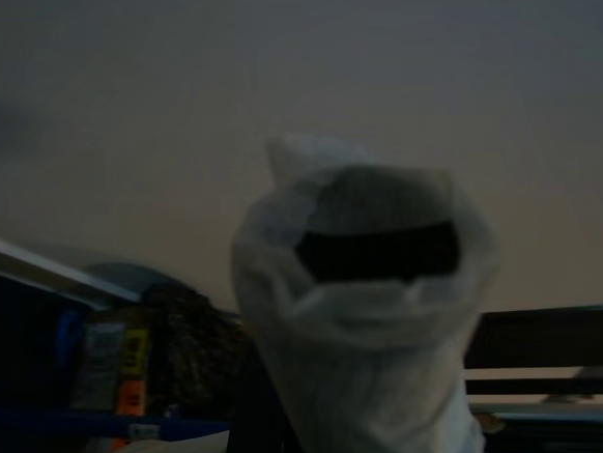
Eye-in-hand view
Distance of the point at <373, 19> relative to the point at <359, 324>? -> 279 mm
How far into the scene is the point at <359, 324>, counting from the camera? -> 82 mm
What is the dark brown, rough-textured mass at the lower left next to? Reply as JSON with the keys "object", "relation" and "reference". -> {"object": "dark brown rough-textured mass", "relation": "next to", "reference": "box with yellow and orange patches"}
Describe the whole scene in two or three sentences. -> A pale, whitish bag-like object with a dark opening stands in the foreground of a dim, blurry view, against a plain greyish surface. At the lower left there is a blue-edged area holding a box with yellow and orange patches beside a dark brown, rough-textured mass. Dark horizontal bars show at the lower right.
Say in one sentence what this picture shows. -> It is a dark, blurry close view of a whitish, open-topped bag-like object, with some cluttered items behind it.
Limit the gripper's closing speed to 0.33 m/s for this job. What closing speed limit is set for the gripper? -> 0.33 m/s
